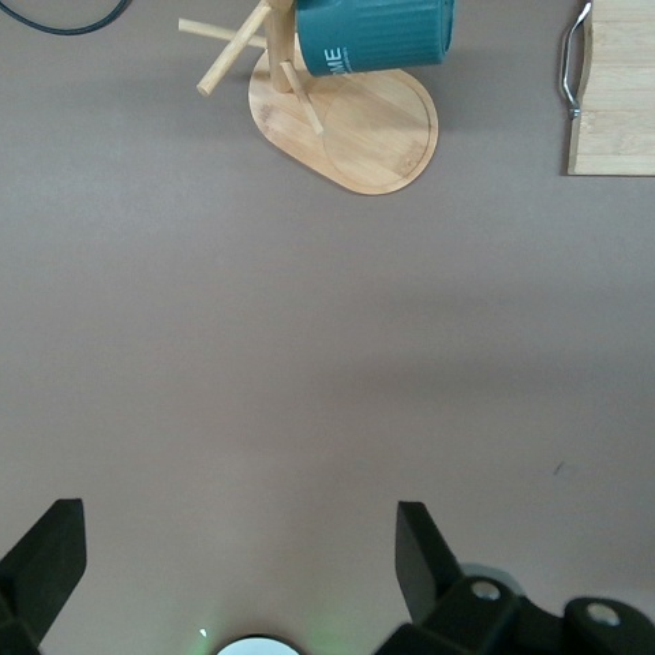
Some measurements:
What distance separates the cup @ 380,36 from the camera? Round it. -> 14 inches
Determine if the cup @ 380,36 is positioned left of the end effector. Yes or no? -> No
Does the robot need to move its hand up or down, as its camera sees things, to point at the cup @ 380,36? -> Up
